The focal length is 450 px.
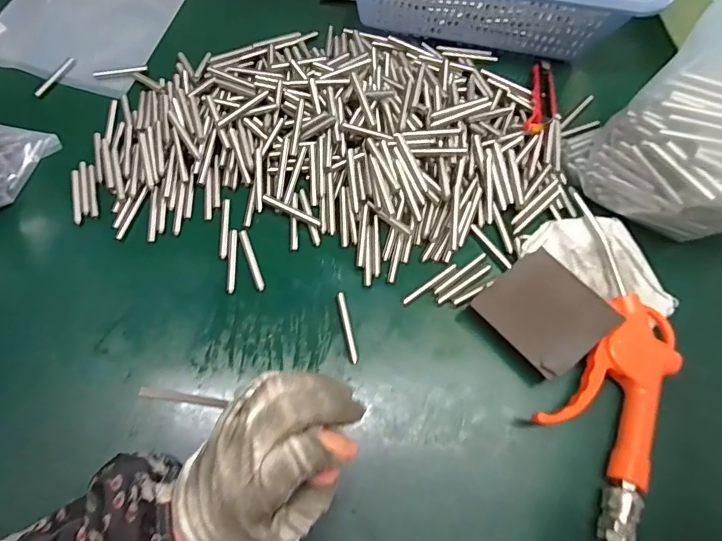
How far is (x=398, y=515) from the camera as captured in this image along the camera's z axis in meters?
0.34

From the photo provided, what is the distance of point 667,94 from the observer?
385mm

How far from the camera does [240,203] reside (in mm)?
410

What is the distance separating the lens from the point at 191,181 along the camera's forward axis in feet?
1.34

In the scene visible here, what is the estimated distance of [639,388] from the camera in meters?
0.37

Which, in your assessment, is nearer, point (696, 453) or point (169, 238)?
point (169, 238)

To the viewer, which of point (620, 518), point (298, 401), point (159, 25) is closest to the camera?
point (298, 401)

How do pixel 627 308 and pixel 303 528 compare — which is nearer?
pixel 303 528

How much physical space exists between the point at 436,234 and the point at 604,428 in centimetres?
19.3

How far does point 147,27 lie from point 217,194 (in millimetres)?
238

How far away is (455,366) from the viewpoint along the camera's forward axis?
381 mm

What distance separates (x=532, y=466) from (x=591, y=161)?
0.875ft

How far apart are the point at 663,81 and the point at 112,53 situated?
523 millimetres

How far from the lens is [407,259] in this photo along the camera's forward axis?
40.7 cm

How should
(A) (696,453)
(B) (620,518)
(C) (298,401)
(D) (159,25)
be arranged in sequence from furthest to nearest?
(A) (696,453), (D) (159,25), (B) (620,518), (C) (298,401)

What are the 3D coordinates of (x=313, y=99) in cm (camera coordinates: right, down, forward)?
(-4.8, -16.5, 42.6)

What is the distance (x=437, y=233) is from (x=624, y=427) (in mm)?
198

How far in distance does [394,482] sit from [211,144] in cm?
33.0

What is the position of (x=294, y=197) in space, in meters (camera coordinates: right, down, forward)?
(-0.064, -0.068, 0.415)

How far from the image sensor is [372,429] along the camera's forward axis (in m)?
0.35

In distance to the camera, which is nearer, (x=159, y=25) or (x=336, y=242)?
(x=336, y=242)

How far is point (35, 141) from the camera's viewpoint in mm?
409

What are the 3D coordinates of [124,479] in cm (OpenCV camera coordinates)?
(-14.7, 13.0, 26.8)
